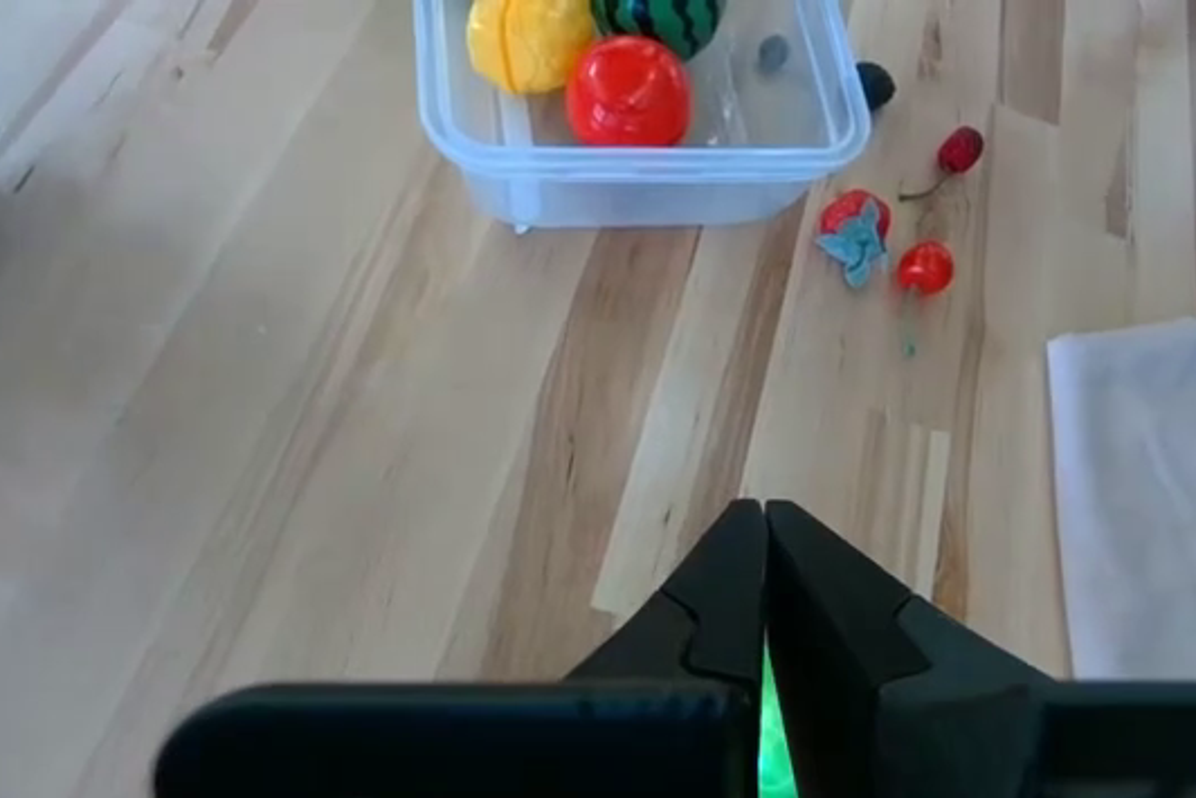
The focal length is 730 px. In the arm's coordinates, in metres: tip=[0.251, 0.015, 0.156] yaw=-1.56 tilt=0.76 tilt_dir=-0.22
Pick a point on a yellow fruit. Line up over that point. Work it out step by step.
Yellow fruit: at (531, 34)
Where the gripper would land: (643, 638)
Offset right in the picture ≈ -0.059 m
Offset up in the picture ≈ 0.237 m
Picture right, in the arm's axes = (cos(yaw), sin(yaw)) = (cos(-1.56), sin(-1.56)) = (0.011, -1.000)
Picture up, in the arm's axes = (-sin(yaw), cos(yaw)) = (1.000, 0.011)
Move = offset right × picture right + offset up × picture up = -0.059 × (0.011, -1.000) + 0.237 × (1.000, 0.011) = (0.236, 0.062) m
New position = tip + move = (0.251, 0.015) + (0.236, 0.062) = (0.487, 0.077) m
Length of the move = √(0.236² + 0.062²) = 0.244 m
Lined up before moving (within 0.02 m)? 0.244 ≥ 0.02, so no
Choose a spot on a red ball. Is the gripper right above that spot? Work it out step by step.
Red ball: at (626, 93)
Where the gripper would land: (643, 638)
Offset right in the picture ≈ -0.019 m
Offset up in the picture ≈ 0.211 m
Picture right, in the arm's axes = (cos(yaw), sin(yaw)) = (cos(-1.56), sin(-1.56)) = (0.011, -1.000)
Picture up, in the arm's axes = (-sin(yaw), cos(yaw)) = (1.000, 0.011)
Move = offset right × picture right + offset up × picture up = -0.019 × (0.011, -1.000) + 0.211 × (1.000, 0.011) = (0.211, 0.021) m
New position = tip + move = (0.251, 0.015) + (0.211, 0.021) = (0.462, 0.036) m
Length of the move = √(0.211² + 0.021²) = 0.212 m
Lined up (within 0.02 m)? 0.212 ≥ 0.02, so no
